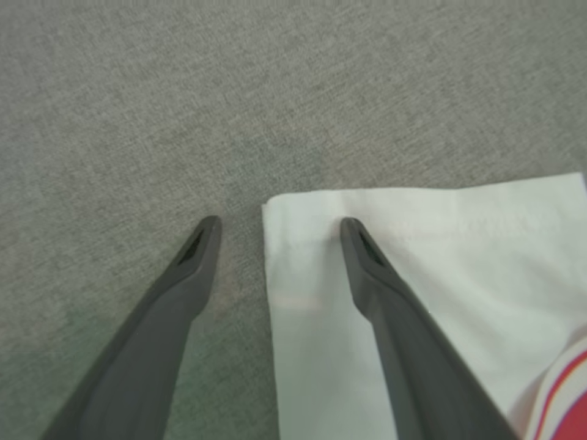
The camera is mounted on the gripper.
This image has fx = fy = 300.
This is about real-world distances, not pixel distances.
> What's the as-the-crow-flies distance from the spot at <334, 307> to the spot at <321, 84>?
The spot at <334, 307> and the spot at <321, 84> sit about 3.1 in from each other.
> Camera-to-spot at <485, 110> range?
Measured from the camera, the spot at <485, 110> is 4.6 in away.
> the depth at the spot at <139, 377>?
The distance between the lens and the spot at <139, 377> is 2.4 in.
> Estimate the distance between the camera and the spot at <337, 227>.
The spot at <337, 227> is at a depth of 4.1 in.
